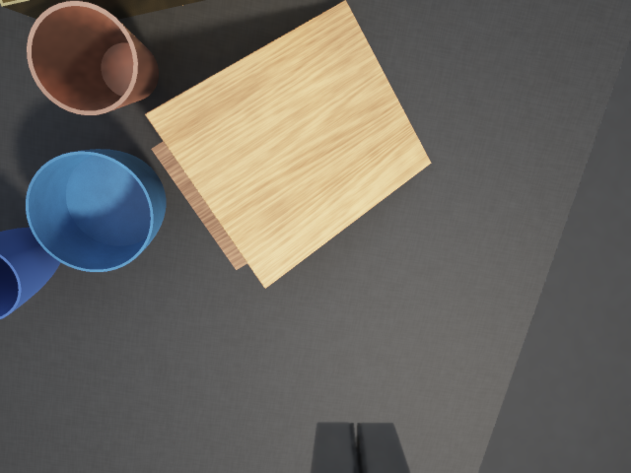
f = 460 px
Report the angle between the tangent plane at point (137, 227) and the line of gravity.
Around 90 degrees
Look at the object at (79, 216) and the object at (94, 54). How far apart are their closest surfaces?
Around 34 millimeters
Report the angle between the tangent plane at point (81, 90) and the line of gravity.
Around 7 degrees
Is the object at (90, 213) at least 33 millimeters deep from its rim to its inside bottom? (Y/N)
Y
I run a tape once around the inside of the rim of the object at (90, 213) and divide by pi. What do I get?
Around 97 millimeters
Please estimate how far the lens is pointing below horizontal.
Around 74 degrees
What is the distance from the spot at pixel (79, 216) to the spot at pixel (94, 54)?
Around 147 millimeters
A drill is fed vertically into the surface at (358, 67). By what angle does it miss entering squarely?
Around 22 degrees
